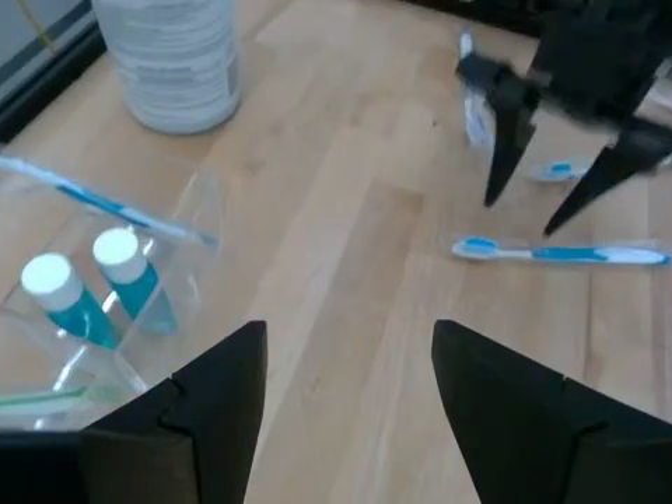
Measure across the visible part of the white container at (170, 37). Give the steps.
Physical size ≈ 9.4 cm
Edge pixels: (116, 67), (237, 67)
Size in pixels = 237 - 116 = 121 px
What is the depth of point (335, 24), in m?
0.504
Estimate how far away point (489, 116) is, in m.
0.439
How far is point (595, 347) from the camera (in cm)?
32.1
